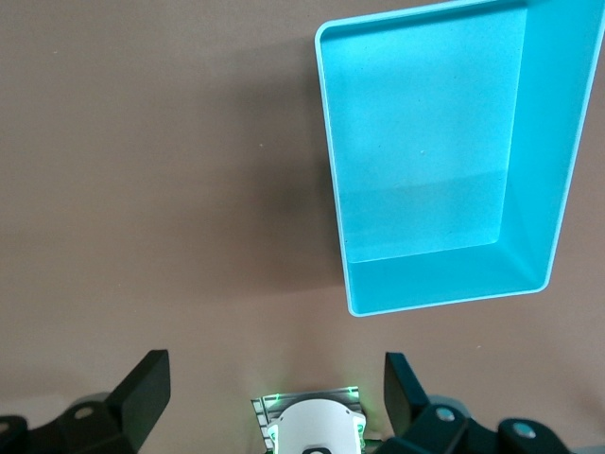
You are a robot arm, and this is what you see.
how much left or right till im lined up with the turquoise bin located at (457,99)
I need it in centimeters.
right: 19.0cm
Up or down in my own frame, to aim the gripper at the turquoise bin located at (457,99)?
up
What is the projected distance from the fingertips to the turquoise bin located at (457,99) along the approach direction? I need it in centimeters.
27.9cm
